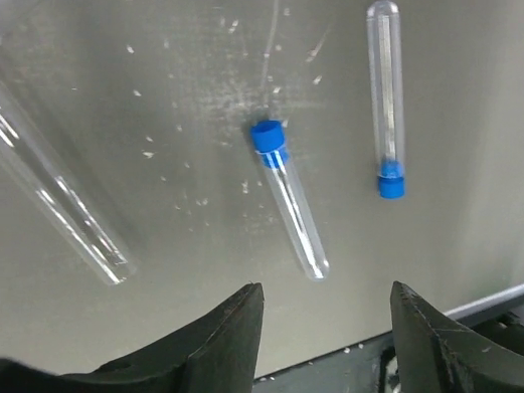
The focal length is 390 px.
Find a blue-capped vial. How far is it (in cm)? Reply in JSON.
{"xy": [269, 139], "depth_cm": 15.8}
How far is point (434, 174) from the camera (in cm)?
22.0
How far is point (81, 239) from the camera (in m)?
0.151
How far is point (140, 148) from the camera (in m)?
0.147
